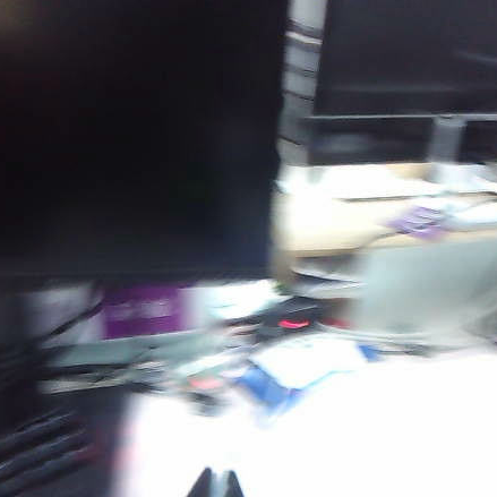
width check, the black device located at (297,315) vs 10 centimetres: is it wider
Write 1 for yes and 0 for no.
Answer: 0
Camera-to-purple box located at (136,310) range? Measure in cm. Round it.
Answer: 62 centimetres
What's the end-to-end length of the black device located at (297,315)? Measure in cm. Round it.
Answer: 10 centimetres
